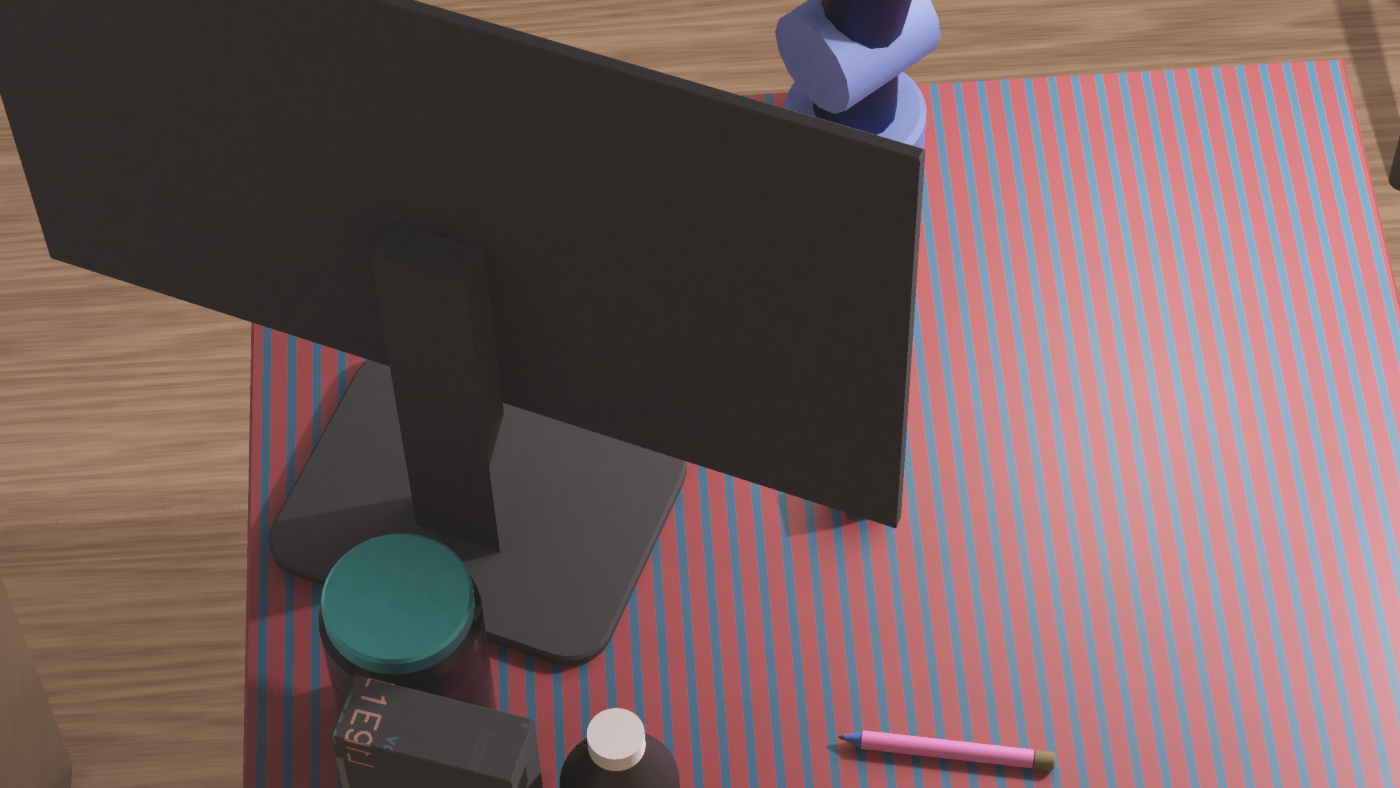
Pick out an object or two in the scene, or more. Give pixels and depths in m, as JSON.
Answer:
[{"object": "monitor", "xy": [491, 272], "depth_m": 1.722}]

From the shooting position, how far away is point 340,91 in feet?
5.378

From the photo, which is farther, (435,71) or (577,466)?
(577,466)

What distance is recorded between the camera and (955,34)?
3311 millimetres

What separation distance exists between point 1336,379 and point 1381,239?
116mm

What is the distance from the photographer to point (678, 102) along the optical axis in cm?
153.9

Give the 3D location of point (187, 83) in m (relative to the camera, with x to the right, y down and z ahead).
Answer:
(-0.270, -0.164, 1.687)

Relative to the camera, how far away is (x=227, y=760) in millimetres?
2847

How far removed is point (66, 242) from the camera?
186.8cm

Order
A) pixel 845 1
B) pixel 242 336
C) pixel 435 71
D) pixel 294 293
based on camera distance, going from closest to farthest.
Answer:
pixel 435 71
pixel 294 293
pixel 845 1
pixel 242 336

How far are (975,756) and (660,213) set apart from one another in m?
0.409

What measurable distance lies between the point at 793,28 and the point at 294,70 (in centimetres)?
44.5

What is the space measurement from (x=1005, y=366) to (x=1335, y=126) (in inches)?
11.63

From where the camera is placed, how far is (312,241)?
1.765 metres

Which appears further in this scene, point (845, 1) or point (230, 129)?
point (845, 1)

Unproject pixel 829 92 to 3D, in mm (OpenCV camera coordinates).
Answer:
(81, -189, 2000)

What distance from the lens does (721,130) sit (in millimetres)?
1544

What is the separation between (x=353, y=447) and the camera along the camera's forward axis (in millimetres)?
1958
